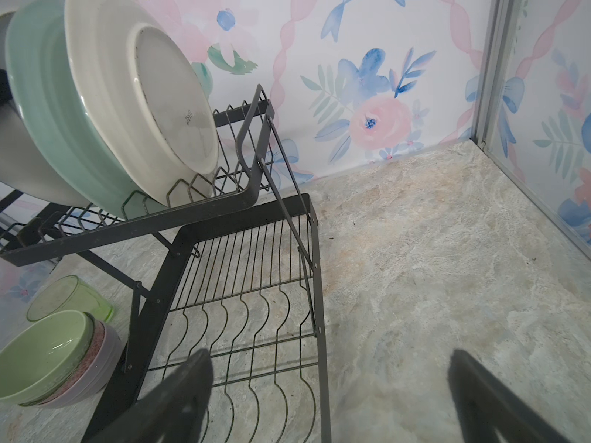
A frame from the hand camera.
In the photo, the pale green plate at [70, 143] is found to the left of the gripper.
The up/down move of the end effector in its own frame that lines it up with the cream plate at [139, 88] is 8.8 cm up.
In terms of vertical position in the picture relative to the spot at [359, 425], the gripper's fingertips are further up.
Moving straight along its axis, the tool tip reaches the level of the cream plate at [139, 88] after 15.8 cm.
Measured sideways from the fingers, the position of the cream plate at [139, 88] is 14.7 cm to the left.
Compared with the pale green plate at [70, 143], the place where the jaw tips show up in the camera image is lower.
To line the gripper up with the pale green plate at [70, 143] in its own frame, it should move 20.0 cm to the left and 5.2 cm up.
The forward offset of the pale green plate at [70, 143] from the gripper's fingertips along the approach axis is 13.9 cm.
